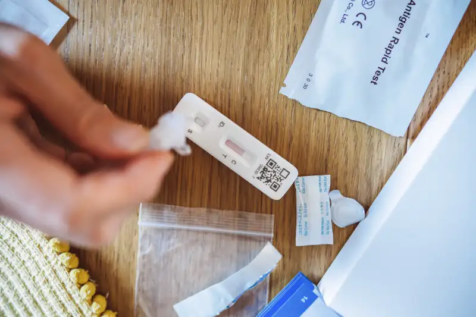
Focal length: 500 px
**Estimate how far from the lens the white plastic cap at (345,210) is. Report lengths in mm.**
256 mm

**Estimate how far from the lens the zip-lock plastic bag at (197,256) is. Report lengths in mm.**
262 mm

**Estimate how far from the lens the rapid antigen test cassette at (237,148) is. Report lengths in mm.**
258 mm

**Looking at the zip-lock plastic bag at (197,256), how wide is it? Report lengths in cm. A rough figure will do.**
7 cm

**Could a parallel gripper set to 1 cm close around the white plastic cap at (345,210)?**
No

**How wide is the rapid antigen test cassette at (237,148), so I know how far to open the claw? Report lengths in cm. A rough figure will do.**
2 cm

